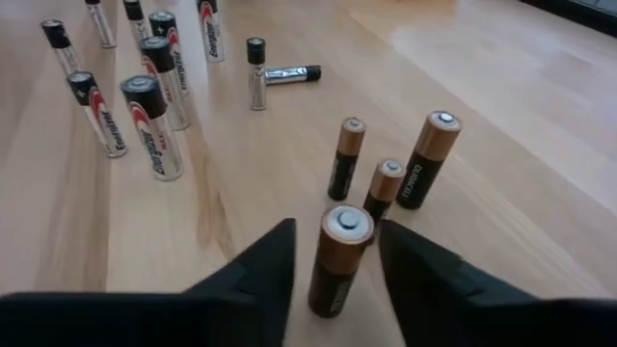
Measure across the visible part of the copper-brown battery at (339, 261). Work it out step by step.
Physical size ≈ 1.3 cm
Endpoints: (315, 257), (359, 265)
Apparent size = sqrt((359 - 315)^2 + (265 - 257)^2) = 45 px
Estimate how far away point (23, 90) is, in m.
0.20
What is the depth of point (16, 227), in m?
0.13
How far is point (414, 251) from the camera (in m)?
0.08
